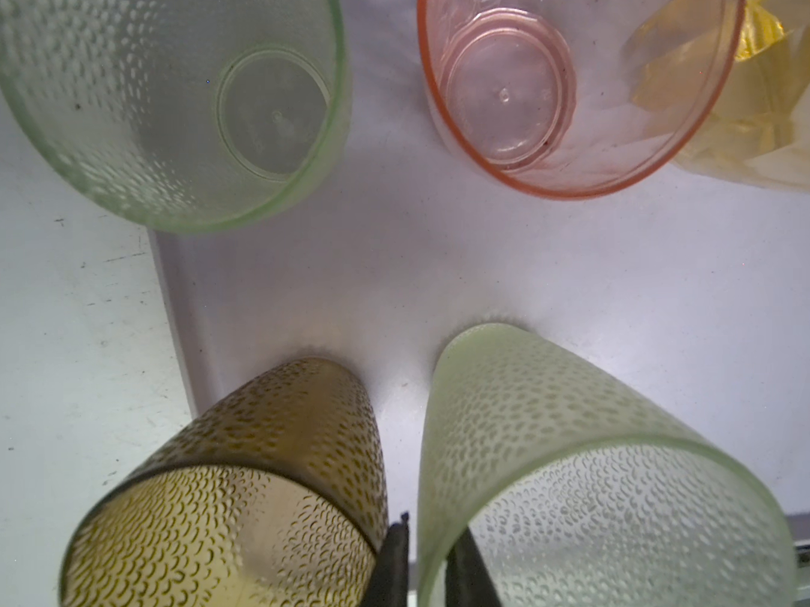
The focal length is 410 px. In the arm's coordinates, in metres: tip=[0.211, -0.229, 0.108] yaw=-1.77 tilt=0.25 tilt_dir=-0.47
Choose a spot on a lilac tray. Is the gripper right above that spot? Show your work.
Lilac tray: at (662, 335)
Going straight down, the gripper lands at: (407, 379)
Error right in the image ≈ 0.119 m
Error up in the image ≈ 0.018 m
Image right, in the arm's axes = (cos(yaw), sin(yaw)) = (cos(-1.77), sin(-1.77)) = (-0.198, -0.980)
Image up, in the arm's axes = (-sin(yaw), cos(yaw)) = (0.980, -0.198)
Move = error right · image right + error up · image up = 0.119 · (-0.198, -0.980) + 0.018 · (0.980, -0.198) = (-0.006, -0.120) m
Target = tip + move = (0.211, -0.229) + (-0.006, -0.120) = (0.205, -0.349) m
Distance to move = √((-0.006)² + (-0.120)²) = 0.120 m
Lined up (within 0.02 m)? 0.120 ≥ 0.02, so no
